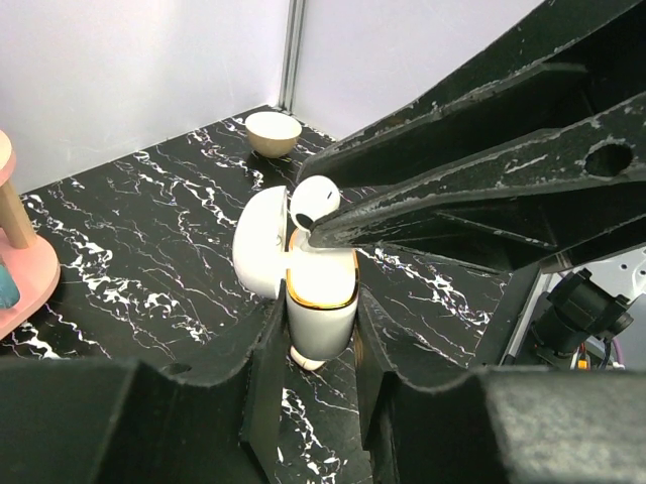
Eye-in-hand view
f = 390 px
**Question:** please estimate depth for the spot at pixel (236, 141)
Measure in cm. Return JSON.
**Answer:** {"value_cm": 85.8}

**Question:** What's the z-distance of the spot at pixel (308, 98) from the camera in cm? Return JSON.
**Answer:** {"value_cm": 101.6}

**Question:** How far does the camera sit from the spot at pixel (35, 87) in cm? Return JSON.
**Answer:** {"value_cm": 56.7}

**Question:** How far back from the lens is the spot at pixel (427, 222) in cm? Return JSON.
**Answer:** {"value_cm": 12.4}

**Question:** Distance from camera to the spot at pixel (25, 133) minus distance to the spot at pixel (476, 263): what is it in cm? Return JSON.
**Answer:** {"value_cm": 44.6}

**Question:** How far off is the spot at pixel (48, 248) from whoever took this picture in cm? Return JSON.
**Answer:** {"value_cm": 52.7}

